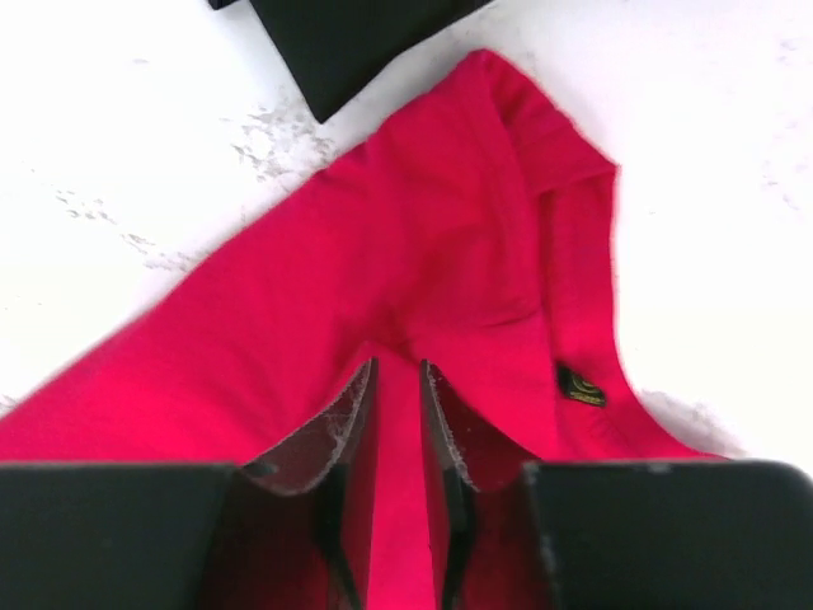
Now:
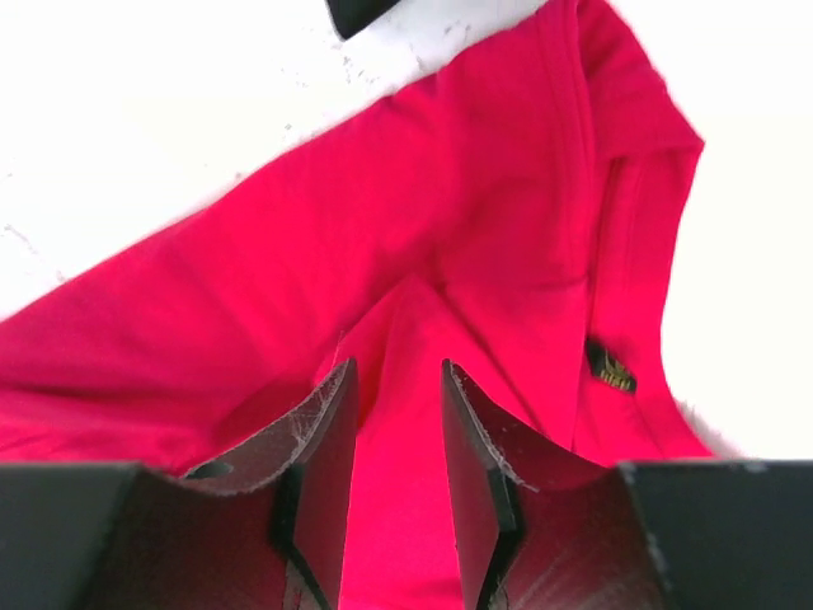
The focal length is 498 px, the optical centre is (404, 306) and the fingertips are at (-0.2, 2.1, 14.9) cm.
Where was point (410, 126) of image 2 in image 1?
[348, 196]
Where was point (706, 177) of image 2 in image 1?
[631, 199]
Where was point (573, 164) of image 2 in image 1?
[512, 206]
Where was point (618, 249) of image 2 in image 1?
[563, 276]
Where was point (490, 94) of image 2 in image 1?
[422, 155]
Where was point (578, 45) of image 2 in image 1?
[492, 99]
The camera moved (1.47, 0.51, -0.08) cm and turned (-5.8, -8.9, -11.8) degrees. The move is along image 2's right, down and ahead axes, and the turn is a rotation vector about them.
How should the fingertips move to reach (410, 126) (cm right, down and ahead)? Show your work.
Same point in image 1: (348, 196)
Lens distortion: small
Without the rotation = (348, 196) rotated by (5.8, 8.9, 11.8) degrees = (454, 141)
Disparity in x = 454 − 410 = 44 px
Pixels from centre = 454 − 404 = 50 px
Depth = (focal length × move right − pixels from centre × move ahead) / disparity = (498 × 1.47 − 50 × (-0.08)) / 44 = (732.06 − (-4)) / 44 = 736.06 / 44 = 16.7 cm
Right of the camera = (x − centre x) × depth / focal length = (410 − 404) × 16.7 / 498 = 0.2 cm
Down from the camera = (y − centre y) × depth / focal length = (126 − 306) × 16.7 / 498 = -6.0 cm
Offset = (right, down, depth) − fingertips = (0.2, -6.0, 16.7) − (-0.2, 2.1, 14.9) = (0.4, -8.1, 1.8) cm
Between the fingers? no
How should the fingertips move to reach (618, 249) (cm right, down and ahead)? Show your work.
Same point in image 1: (563, 276)
Lens distortion: small
Without the rotation = (563, 276) rotated by (5.8, 8.9, 11.8) degrees = (663, 266)
Disparity in x = 663 − 618 = 45 px
Pixels from centre = 663 − 404 = 259 px
Depth = (focal length × move right − pixels from centre × move ahead) / disparity = (498 × 1.47 − 259 × (-0.08)) / 45 = (732.06 − (-20.72)) / 45 = 752.78 / 45 = 16.7 cm
Right of the camera = (x − centre x) × depth / focal length = (618 − 404) × 16.7 / 498 = 7.2 cm
Down from the camera = (y − centre y) × depth / focal length = (249 − 306) × 16.7 / 498 = -1.9 cm
Offset = (right, down, depth) − fingertips = (7.2, -1.9, 16.7) − (-0.2, 2.1, 14.9) = (7.4, -4.0, 1.8) cm
Between the fingers? no
